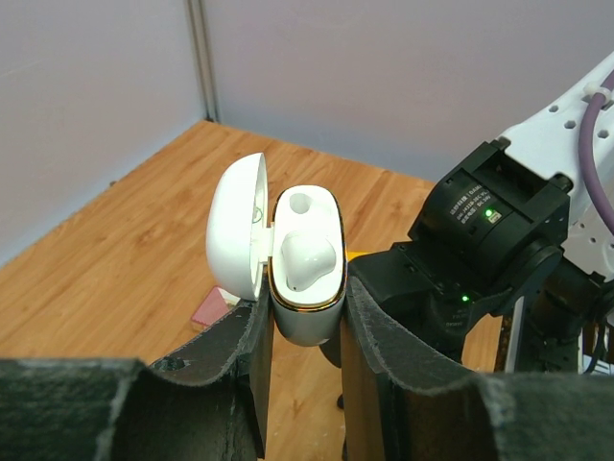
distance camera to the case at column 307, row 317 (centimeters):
11.2
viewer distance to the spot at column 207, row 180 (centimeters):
80.2
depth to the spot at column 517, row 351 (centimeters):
53.0
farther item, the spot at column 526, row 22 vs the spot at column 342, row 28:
spot at column 342, row 28
